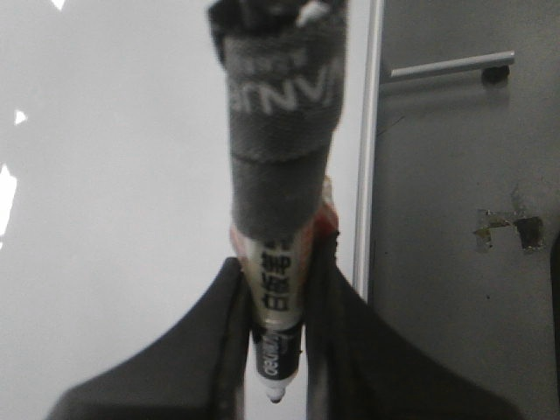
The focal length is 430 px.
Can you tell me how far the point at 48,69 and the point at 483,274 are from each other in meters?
0.92

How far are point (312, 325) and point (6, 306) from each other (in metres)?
0.26

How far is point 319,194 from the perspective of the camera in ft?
0.29

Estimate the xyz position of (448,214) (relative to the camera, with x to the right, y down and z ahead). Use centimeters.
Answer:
(39.5, 5.7, 101.6)

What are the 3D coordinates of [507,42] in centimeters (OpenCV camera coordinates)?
(56.6, -36.9, 107.8)

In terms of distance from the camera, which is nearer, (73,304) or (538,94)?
(73,304)

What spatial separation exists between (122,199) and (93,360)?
0.349ft

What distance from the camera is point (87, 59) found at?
0.32 meters

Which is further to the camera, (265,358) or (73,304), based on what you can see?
(73,304)

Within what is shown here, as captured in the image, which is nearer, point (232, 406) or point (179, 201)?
point (232, 406)

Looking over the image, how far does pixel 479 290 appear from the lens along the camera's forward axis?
938 millimetres

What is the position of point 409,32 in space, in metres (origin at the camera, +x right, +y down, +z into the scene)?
(0.361, -0.443, 1.214)

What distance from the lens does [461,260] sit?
974mm

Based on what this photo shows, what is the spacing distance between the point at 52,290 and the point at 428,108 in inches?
40.35

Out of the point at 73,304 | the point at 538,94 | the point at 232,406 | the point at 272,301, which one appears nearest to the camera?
the point at 232,406

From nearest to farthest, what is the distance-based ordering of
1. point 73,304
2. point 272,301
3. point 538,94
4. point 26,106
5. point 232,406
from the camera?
1. point 232,406
2. point 272,301
3. point 73,304
4. point 26,106
5. point 538,94

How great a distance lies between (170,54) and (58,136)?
0.10m

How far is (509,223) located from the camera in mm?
955

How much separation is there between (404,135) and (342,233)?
31.56 inches

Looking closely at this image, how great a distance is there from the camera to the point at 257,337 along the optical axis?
0.12 meters

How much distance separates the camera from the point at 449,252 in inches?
38.99

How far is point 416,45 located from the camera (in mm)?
1192

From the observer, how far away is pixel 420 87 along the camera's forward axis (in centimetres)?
114.4
